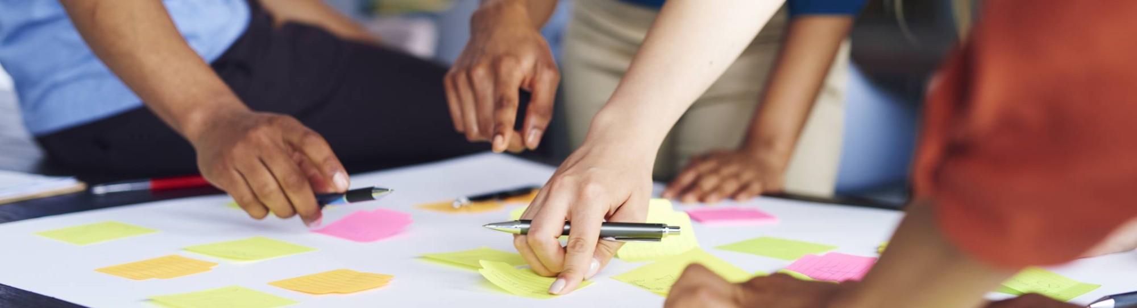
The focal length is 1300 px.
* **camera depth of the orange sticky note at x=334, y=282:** 84.0 centimeters
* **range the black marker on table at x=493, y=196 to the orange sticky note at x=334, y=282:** 28.3 centimeters
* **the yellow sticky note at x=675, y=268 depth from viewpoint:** 88.3 centimeters
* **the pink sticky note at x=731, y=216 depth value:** 105.9 centimeters
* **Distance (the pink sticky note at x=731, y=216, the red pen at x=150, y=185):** 52.1 centimeters
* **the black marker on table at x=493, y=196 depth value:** 110.5 centimeters
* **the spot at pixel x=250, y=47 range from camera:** 131.5 centimeters
